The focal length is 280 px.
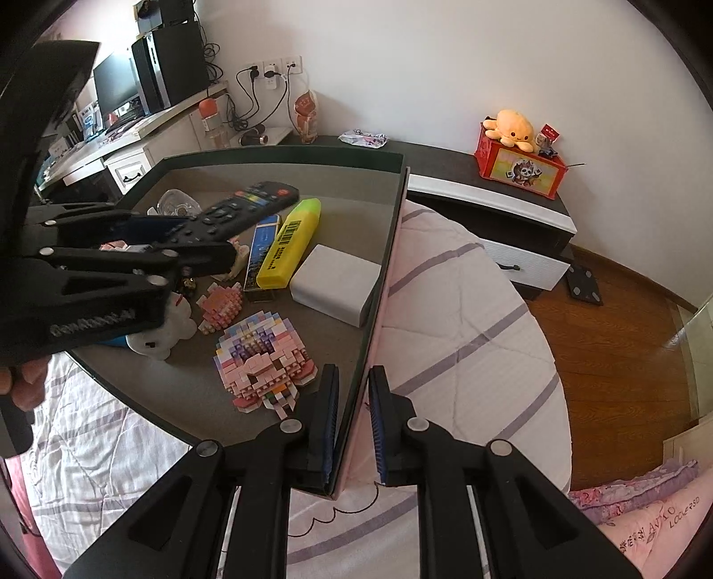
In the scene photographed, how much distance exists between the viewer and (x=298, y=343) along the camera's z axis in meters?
0.146

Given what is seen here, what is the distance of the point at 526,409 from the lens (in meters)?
0.140

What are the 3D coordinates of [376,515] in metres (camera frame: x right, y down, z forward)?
(0.013, 0.111, 0.114)

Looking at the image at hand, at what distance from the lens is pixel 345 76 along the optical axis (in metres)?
0.796

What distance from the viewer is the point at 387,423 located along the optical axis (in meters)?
0.077

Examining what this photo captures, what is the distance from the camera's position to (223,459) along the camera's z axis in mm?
62

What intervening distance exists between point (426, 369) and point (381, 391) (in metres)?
0.075

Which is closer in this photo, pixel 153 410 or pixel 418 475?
pixel 418 475

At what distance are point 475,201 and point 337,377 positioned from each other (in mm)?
847

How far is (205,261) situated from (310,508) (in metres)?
0.142

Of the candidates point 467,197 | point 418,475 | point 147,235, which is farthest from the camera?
point 467,197

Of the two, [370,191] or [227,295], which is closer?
[227,295]

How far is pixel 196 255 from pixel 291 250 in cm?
6.6

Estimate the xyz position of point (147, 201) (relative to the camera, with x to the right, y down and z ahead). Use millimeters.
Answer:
(-232, -118, 232)

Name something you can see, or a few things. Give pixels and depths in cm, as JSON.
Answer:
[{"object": "shallow dark-green tray", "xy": [285, 157], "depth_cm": 22.4}]

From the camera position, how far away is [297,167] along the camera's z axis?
0.753 ft

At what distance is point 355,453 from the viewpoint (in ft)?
0.442

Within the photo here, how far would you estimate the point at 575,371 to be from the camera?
0.842 meters
